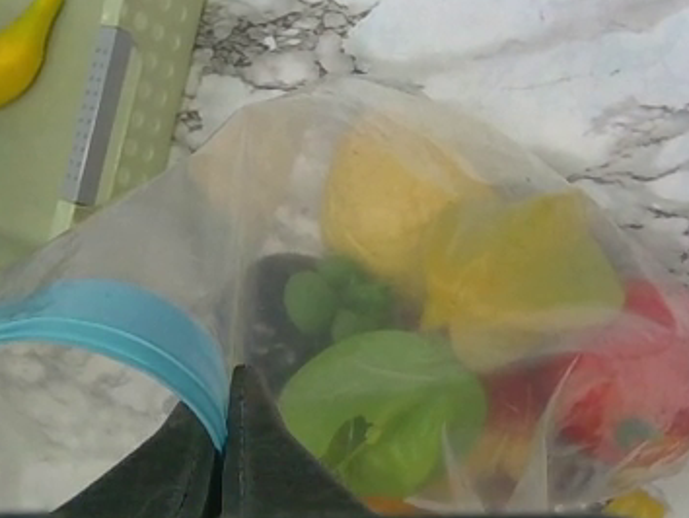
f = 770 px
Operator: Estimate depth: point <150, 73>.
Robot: 369 mm.
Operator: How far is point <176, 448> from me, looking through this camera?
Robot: 98 mm.
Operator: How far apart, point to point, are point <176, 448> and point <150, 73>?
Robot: 304 mm.
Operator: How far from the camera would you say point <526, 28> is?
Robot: 352 mm.
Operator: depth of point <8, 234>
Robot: 447 mm.
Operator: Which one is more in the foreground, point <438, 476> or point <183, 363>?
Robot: Point <183, 363>.
